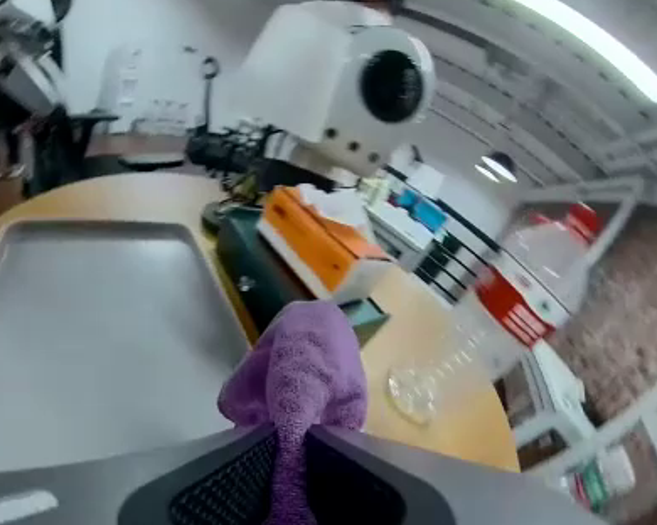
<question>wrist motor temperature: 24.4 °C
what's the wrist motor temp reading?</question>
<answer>24.4 °C</answer>
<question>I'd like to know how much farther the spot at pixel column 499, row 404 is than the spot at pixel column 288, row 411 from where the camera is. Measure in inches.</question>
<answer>Around 13.5 inches</answer>
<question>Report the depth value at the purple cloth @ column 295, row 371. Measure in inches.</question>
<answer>Around 4.1 inches</answer>
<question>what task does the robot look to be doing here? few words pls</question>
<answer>Handling a purple cloth, maybe wiping</answer>
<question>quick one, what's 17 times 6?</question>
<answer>17 times 6 is 102.</answer>
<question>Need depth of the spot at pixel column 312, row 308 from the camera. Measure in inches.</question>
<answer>Around 5.0 inches</answer>
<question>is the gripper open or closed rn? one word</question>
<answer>Closed</answer>
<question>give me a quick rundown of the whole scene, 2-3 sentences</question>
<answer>A gripper holds a purple cloth over a light wood table with a grey metal tray on the left. Behind the cloth are an orange and white tissue box and a dark green case, with a clear plastic bottle with a red label and red cap on the right. White robotic equipment and a bright ceiling light are in the background.</answer>
